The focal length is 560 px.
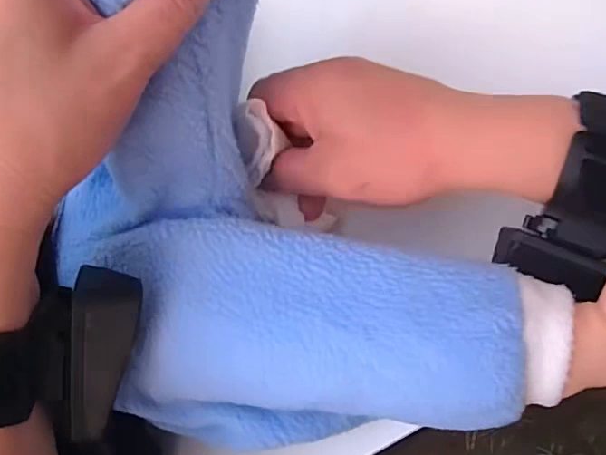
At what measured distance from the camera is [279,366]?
205 mm

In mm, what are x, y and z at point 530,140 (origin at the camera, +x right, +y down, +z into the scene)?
(90, -36, 210)

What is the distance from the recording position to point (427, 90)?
0.730ft

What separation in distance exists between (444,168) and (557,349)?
3.34 inches

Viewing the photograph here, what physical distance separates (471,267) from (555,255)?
0.042 m

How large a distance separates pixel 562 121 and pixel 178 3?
0.151 metres

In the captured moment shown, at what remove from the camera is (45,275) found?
0.796 ft

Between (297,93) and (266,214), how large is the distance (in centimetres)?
6.6

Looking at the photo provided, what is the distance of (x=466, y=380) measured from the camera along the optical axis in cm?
18.7

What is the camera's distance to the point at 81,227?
245 millimetres

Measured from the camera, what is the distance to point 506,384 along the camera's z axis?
0.185 meters

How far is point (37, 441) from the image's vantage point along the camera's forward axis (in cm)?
19.6

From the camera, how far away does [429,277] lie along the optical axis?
0.205 m

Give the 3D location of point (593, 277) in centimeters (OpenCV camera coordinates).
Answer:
(12.1, 2.0, 21.0)

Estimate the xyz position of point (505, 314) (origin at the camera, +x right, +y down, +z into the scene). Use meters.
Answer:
(0.072, 0.031, 0.189)

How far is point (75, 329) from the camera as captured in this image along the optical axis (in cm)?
19.1
